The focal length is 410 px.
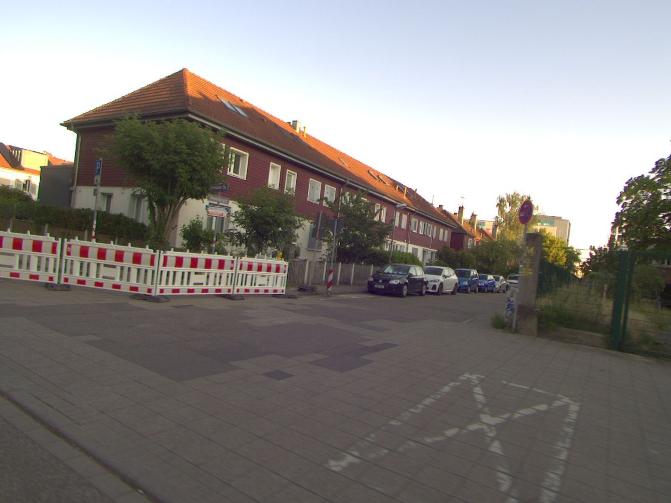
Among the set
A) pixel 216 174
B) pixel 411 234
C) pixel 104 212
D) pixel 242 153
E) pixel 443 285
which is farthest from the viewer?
pixel 411 234

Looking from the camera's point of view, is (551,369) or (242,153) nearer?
(551,369)

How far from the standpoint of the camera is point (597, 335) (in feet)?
29.7

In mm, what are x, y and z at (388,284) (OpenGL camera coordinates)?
(2318, -1381, -17838)

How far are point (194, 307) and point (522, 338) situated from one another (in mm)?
7423

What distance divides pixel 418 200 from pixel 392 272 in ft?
78.2

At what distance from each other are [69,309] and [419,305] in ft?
36.9

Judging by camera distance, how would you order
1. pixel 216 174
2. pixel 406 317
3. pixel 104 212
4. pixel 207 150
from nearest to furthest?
pixel 406 317 → pixel 207 150 → pixel 216 174 → pixel 104 212

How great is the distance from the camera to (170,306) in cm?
896

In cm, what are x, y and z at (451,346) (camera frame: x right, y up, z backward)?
(220, -174, -771)

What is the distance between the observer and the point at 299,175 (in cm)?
2264

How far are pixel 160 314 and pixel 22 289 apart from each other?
3372 millimetres

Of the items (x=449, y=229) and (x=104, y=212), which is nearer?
(x=104, y=212)

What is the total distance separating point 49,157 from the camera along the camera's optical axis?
51666 millimetres

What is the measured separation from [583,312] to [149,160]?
13.2m

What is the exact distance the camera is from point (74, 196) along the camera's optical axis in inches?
834

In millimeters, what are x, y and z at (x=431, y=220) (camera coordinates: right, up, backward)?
(9335, 2899, -39563)

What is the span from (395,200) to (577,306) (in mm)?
22165

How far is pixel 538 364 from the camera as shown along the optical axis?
6699 mm

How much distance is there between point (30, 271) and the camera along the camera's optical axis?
1167 centimetres

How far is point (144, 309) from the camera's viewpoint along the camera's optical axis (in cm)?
827

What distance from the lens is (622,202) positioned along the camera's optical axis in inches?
1342

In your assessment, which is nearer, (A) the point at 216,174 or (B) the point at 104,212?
(A) the point at 216,174
